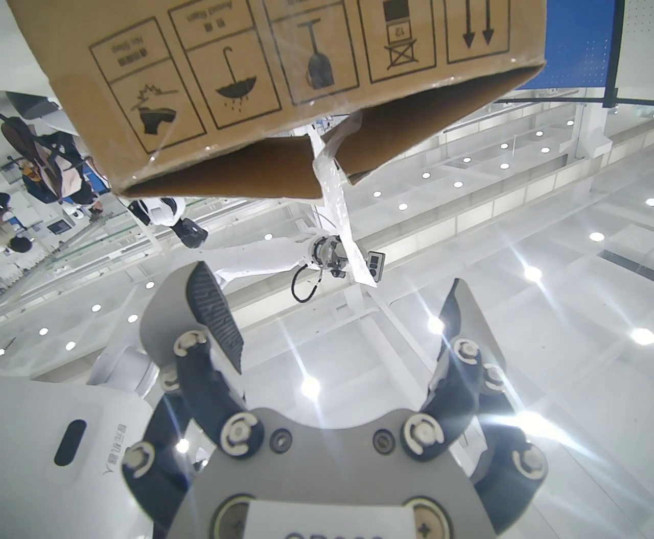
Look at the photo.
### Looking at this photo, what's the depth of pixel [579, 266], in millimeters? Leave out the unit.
4621

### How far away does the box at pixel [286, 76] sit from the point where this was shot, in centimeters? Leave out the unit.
10.6

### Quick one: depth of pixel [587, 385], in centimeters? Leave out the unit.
350.0

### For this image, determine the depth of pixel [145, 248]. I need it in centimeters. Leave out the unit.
668.0

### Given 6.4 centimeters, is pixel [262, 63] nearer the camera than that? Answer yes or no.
no

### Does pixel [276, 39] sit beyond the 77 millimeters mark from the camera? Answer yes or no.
yes

